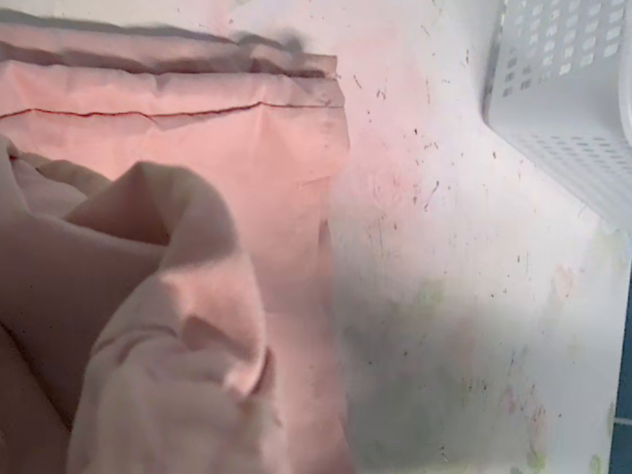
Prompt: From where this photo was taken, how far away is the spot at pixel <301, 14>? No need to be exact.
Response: About 16 in.

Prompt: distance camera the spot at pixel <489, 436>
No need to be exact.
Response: It's roughly 23 in from the lens.

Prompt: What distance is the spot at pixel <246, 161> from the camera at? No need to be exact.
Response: 14 in.

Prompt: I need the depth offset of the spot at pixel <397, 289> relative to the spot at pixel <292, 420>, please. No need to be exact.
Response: It's 4 in deeper.

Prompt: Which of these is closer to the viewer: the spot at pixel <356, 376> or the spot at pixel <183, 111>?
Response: Should be the spot at pixel <183, 111>.

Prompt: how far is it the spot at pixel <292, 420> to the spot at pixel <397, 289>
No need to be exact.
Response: ~6 in

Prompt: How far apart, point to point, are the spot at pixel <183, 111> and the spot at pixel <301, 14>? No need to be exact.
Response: Close to 5 in.

